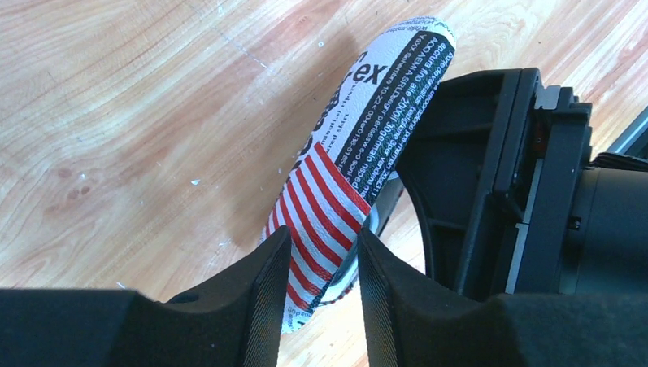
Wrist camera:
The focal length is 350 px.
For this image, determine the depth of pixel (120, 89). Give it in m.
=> 0.164 meters
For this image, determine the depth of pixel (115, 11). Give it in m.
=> 0.156 meters
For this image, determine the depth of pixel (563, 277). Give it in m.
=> 0.118 meters
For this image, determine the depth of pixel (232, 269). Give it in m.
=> 0.094 meters
